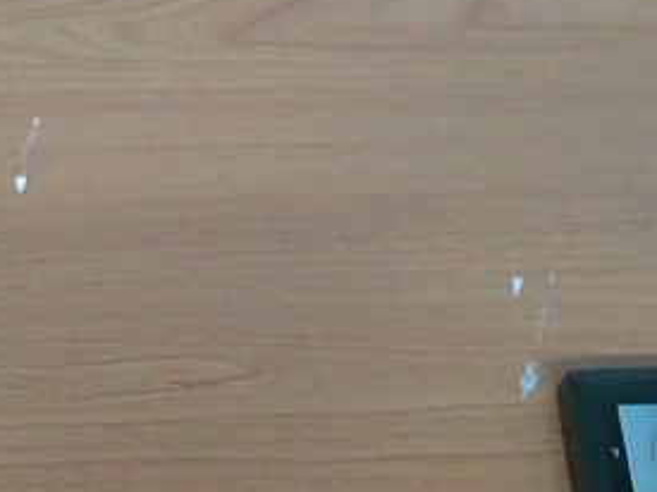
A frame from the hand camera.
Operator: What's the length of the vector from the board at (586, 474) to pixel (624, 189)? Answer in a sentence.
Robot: It's about 0.127 m.
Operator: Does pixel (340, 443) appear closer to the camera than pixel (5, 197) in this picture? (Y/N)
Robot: Y
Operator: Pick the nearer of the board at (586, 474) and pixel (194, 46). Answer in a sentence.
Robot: That's the board at (586, 474).
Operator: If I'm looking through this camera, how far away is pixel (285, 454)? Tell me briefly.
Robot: Around 0.329 m.
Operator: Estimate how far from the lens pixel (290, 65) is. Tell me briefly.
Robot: Roughly 0.424 m from the viewpoint.
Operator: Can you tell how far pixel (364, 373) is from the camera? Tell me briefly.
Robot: 0.347 m.
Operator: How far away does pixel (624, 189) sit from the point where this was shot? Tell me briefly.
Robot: Roughly 0.392 m from the viewpoint.
